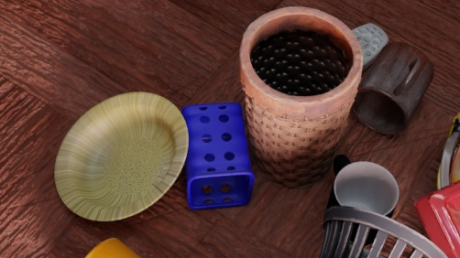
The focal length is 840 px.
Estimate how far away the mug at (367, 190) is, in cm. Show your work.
Edge pixels: (333, 183), (398, 192)
Real span ≈ 8.7 cm
Span in the image = √((398 − 333)² + (192 − 183)²) = 66 px
Depth = focal length × real span / span in the image = 840 × 8.7 / 66 = 110.7 cm
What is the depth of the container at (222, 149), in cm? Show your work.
Edge pixels: (216, 103), (221, 208)
Real span ≈ 13.8 cm
Span in the image = √((221 − 216)² + (208 − 103)²) = 105 px
Depth = focal length × real span / span in the image = 840 × 13.8 / 105 = 110.4 cm
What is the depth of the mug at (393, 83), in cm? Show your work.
Edge pixels: (412, 46), (369, 128)
Real span ≈ 13.1 cm
Span in the image = √((412 − 369)² + (128 − 46)²) = 93 px
Depth = focal length × real span / span in the image = 840 × 13.1 / 93 = 118.3 cm
